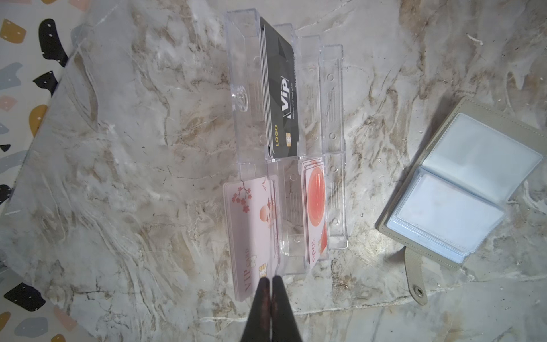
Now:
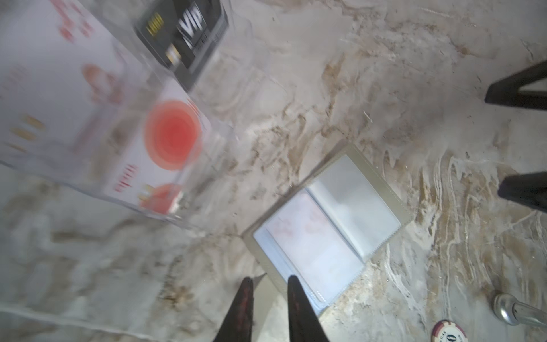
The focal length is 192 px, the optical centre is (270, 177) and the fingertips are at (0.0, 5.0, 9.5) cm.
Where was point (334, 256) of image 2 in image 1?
[470, 215]
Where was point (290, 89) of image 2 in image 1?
[367, 64]
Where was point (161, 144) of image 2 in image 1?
[314, 210]
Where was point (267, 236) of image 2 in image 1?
[399, 222]
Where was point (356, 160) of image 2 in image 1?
[475, 114]
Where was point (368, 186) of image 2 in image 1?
[496, 134]
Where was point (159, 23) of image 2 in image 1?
[277, 131]
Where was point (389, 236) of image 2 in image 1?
[528, 173]
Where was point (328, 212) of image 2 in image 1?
[453, 179]
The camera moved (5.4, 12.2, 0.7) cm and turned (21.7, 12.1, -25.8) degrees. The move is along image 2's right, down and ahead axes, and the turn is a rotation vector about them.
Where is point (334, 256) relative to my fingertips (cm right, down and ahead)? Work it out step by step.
Match in image 1: (470, 215)
Lens distortion: small
Corrected for the turn = (470, 215) rotated by (-21.7, -12.1, 25.8) degrees = (383, 370)
Shift in y = 370 - 256 = 114 px
Pixels from centre = 370 - 177 = 193 px
Depth = (focal length * move down - pixels from centre * move ahead) / shift = (192 * 12.2 - 193 * 0.7) / 114 = (2342.4 - 135.1) / 114 = 2207.3 / 114 = 19.4 cm
Right of the camera ≈ 6.5 cm
Down from the camera ≈ 7.4 cm
Offset = (right, down, depth) - fingertips = (6.5, 7.4, 19.4) - (0.0, 5.0, 9.5) = (6.5, 2.4, 9.9) cm
Between the fingers? no
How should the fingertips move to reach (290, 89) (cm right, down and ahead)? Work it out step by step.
Match in image 1: (367, 64)
Lens distortion: small
Corrected for the turn = (367, 64) rotated by (-21.7, -12.1, 25.8) degrees = (332, 185)
Shift in y = 185 - 89 = 96 px
Pixels from centre = 185 - 177 = 8 px
Depth = (focal length * move down - pixels from centre * move ahead) / shift = (192 * 12.2 - 8 * 0.7) / 96 = (2342.4 - 5.6) / 96 = 2336.8 / 96 = 24.3 cm
Right of the camera ≈ 2.6 cm
Down from the camera ≈ -10.4 cm
Offset = (right, down, depth) - fingertips = (2.6, -10.4, 24.3) - (0.0, 5.0, 9.5) = (2.6, -15.4, 14.8) cm
Between the fingers? no
